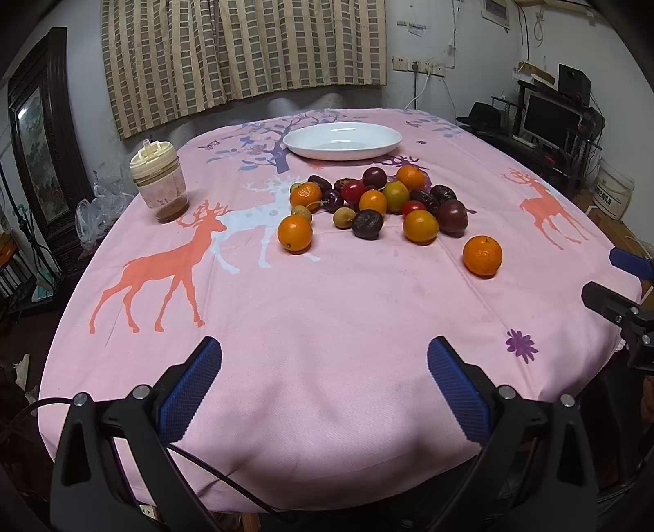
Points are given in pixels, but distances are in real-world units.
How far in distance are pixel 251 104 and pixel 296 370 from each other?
1.294 meters

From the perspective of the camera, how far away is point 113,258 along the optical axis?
0.285 m

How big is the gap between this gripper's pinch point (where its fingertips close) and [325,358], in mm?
56

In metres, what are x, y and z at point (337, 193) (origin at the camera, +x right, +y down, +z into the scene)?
(0.018, -0.098, 0.313)

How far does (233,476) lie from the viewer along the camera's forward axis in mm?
110

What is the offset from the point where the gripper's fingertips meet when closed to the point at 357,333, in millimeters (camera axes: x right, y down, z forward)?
(27, 15, 61)

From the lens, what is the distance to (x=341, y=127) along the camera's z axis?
571 millimetres

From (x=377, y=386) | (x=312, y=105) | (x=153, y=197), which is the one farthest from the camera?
(x=312, y=105)

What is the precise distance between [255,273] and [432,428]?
0.685 ft

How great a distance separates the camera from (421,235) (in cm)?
25.1

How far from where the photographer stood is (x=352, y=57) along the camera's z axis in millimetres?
836

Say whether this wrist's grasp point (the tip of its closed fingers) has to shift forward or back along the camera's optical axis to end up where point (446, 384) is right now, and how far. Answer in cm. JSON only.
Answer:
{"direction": "back", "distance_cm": 4.3}

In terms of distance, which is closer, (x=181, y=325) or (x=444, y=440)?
(x=444, y=440)

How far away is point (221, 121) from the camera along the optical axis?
3.467ft

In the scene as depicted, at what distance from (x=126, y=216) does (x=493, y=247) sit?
579 mm

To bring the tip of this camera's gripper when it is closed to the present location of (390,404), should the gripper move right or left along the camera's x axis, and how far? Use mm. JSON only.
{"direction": "right", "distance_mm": 45}

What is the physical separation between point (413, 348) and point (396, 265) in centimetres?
9.2

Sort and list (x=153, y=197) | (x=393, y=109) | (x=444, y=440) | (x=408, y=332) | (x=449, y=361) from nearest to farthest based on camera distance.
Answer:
(x=449, y=361) → (x=444, y=440) → (x=408, y=332) → (x=153, y=197) → (x=393, y=109)

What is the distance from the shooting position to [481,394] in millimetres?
63

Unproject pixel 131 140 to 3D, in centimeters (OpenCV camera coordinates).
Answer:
(-107.3, -71.9, 95.7)

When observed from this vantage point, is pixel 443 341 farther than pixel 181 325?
No

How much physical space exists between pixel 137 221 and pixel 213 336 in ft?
1.052

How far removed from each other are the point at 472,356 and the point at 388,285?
0.326 ft

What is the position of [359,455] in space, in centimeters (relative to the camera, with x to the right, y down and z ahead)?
(2.1, 11.2, 12.1)

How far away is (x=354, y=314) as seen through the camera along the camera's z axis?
205mm

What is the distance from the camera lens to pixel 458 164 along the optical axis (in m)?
0.424

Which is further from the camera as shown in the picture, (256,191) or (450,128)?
(450,128)
